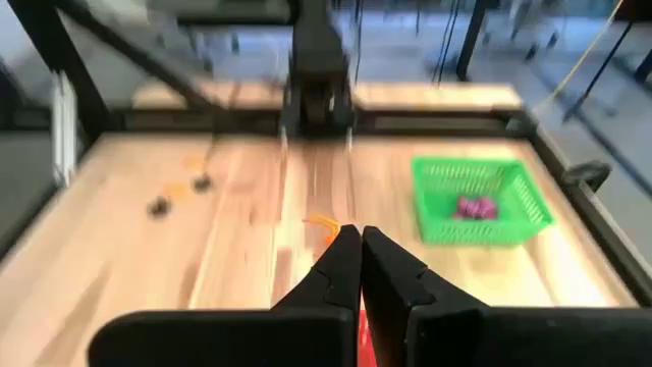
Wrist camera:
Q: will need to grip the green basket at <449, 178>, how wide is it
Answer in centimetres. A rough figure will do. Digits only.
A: 16
